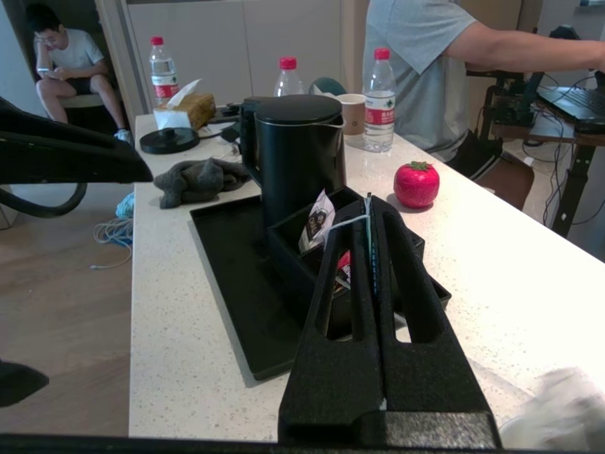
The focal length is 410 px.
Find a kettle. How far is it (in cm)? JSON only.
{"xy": [293, 159], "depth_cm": 54.2}
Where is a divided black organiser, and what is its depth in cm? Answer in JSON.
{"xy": [265, 275], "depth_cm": 55.0}
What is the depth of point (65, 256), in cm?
208.1
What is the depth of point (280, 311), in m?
0.489
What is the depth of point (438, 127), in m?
1.301
